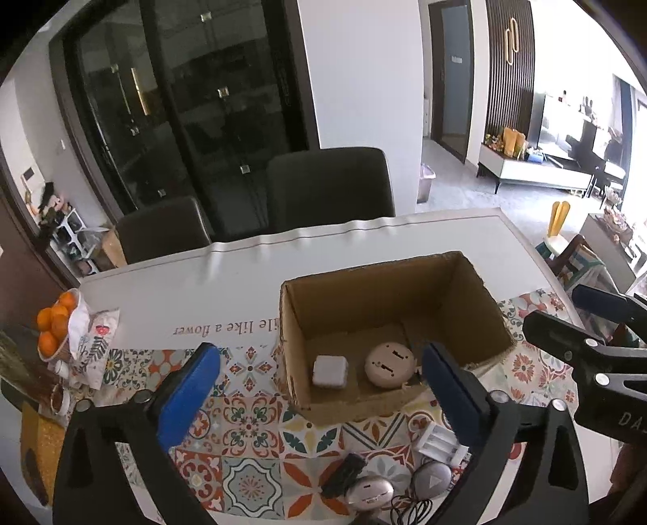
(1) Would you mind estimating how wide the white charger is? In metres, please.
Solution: Around 0.048 m.
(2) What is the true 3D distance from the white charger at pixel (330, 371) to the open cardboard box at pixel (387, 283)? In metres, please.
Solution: Around 0.142 m.
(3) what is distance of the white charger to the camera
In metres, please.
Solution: Around 0.322 m.
